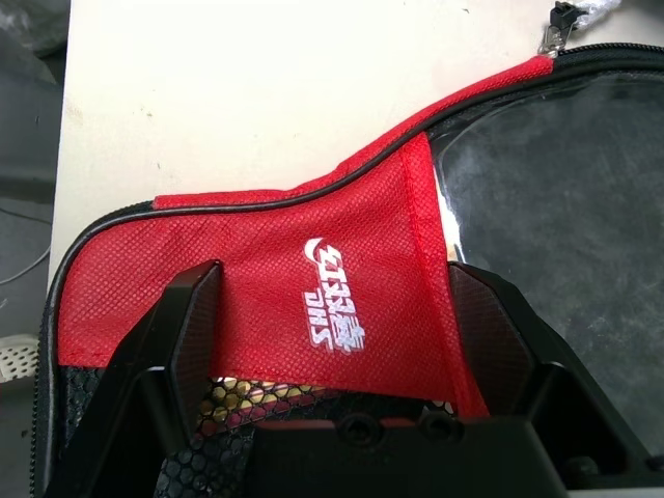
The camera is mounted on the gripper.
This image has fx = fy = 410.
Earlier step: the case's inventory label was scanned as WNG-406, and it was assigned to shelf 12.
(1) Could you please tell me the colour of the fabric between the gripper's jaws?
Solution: Bright red
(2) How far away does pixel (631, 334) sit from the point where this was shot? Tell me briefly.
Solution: That's 12.0 cm.
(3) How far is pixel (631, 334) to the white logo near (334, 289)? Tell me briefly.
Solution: My estimate is 8.9 cm.
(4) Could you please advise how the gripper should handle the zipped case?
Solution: Grip the fabric gently but firmly, and avoid snagging the mesh or the zip.
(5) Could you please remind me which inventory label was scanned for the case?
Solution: WNG-406
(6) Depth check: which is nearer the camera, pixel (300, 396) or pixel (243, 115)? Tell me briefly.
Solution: Pixel (300, 396), by the look of it.
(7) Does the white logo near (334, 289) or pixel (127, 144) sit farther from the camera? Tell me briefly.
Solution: It's pixel (127, 144).
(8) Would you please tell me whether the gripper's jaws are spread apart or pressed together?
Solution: The jaws are spread apart, with fabric visible between them.
